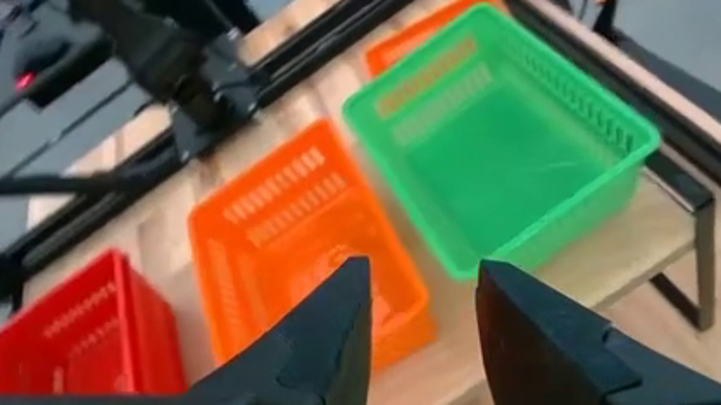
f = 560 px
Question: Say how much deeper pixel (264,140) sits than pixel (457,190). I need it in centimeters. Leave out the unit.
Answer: 36.6

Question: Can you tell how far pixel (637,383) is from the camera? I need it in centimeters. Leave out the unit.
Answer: 6.0

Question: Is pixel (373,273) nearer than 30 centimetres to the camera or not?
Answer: no

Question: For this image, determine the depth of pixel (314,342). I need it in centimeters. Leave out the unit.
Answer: 7.1

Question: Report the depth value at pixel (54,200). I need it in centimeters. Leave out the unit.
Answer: 84.4

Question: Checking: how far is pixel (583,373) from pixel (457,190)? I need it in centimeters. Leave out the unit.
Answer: 27.9

